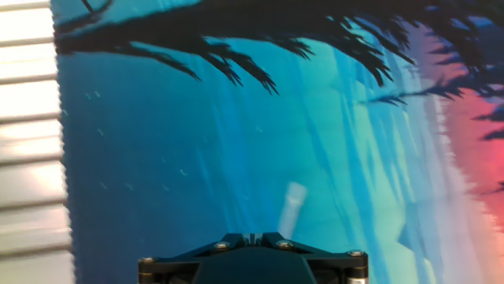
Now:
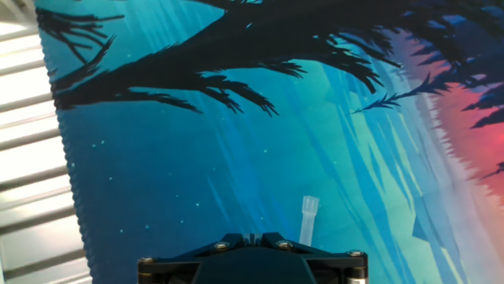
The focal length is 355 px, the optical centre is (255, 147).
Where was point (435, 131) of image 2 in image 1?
[440, 137]
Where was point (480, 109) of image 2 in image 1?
[492, 121]
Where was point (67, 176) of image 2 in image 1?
[57, 122]
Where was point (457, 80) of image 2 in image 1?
[472, 87]
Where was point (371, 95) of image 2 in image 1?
[378, 89]
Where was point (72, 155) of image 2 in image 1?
[65, 103]
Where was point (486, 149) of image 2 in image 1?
[489, 164]
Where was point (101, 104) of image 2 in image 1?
[99, 55]
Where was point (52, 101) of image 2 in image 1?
[52, 44]
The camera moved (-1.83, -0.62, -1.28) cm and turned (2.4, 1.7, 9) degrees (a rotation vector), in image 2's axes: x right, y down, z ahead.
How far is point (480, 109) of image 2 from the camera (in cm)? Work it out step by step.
Match in image 1: (492, 121)
Lens distortion: small
Corrected for the turn = (492, 121) rotated by (-2.4, -1.7, -9) degrees = (471, 101)
Disparity in x = 471 - 480 = -9 px, too small to triangulate
Depth ~ 38.5 cm
